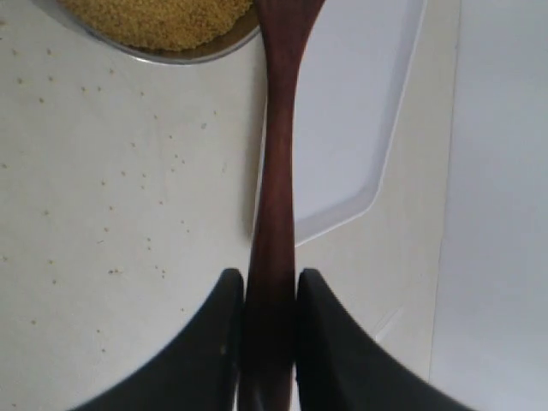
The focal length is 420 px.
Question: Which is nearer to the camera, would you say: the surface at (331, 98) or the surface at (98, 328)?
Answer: the surface at (98, 328)

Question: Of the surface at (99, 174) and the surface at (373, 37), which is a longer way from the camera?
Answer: the surface at (373, 37)

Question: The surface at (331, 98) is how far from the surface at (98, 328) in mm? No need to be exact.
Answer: roughly 246 mm

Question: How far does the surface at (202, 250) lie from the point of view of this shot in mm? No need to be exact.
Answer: roughly 310 mm

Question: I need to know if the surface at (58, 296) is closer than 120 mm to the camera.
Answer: no

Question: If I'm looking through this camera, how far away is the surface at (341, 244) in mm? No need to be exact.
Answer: roughly 473 mm

